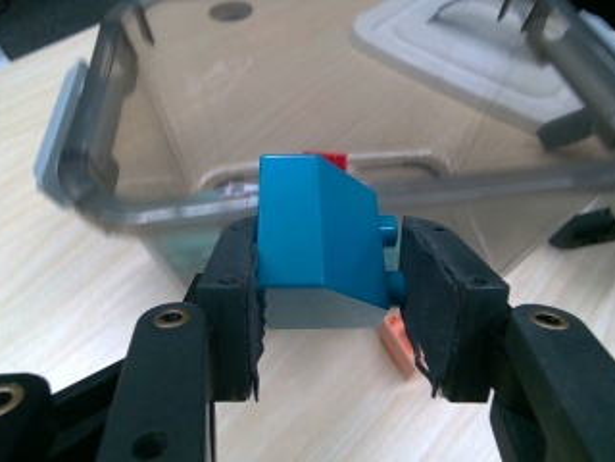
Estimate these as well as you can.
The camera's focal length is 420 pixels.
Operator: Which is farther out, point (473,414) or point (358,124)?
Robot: Point (358,124)
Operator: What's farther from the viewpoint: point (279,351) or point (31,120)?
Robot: Point (31,120)
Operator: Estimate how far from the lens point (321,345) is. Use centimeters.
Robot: About 24.4 cm
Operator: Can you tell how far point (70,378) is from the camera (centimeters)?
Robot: About 23.0 cm
